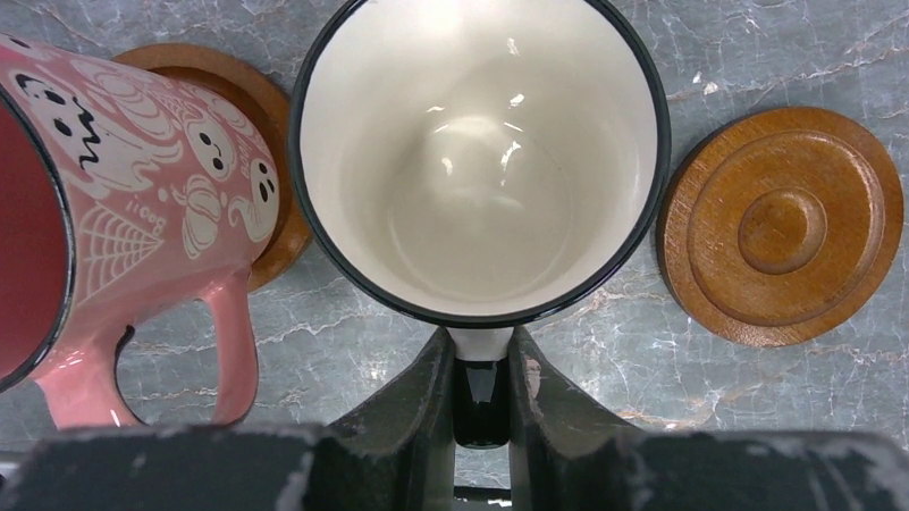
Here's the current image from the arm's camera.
<question>Does the orange-brown coaster @ (779, 229) sit on the left-hand side of the gripper in this picture?
[A] No
[B] Yes</question>
<answer>A</answer>
<question>Left or right: where is the pink mug relative to the jaws?
[A] right
[B] left</question>
<answer>B</answer>
